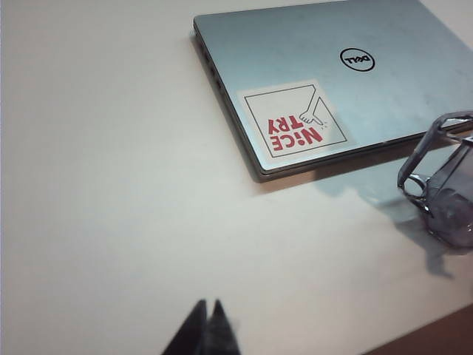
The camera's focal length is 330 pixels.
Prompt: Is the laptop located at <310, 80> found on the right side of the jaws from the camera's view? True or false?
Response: true

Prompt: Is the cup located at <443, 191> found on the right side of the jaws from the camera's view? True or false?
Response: true

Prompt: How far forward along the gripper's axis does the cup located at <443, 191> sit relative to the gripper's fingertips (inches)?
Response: 6.5 in

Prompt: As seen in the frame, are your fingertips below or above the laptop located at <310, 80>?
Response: below

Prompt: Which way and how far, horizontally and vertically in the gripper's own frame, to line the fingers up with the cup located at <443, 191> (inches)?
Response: 6.5 in right, then 2.3 in down

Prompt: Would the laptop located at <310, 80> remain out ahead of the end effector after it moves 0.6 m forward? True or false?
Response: false

